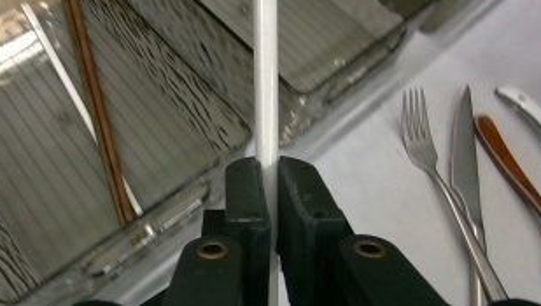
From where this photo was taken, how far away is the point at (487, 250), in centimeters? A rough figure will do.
Around 29 cm.

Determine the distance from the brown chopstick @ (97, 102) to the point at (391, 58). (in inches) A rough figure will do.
10 in

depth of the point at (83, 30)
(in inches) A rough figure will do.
About 12 in.

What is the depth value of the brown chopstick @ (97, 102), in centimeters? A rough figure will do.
29 cm.

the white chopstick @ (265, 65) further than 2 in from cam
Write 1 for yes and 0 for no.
1

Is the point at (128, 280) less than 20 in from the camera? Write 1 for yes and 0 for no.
1

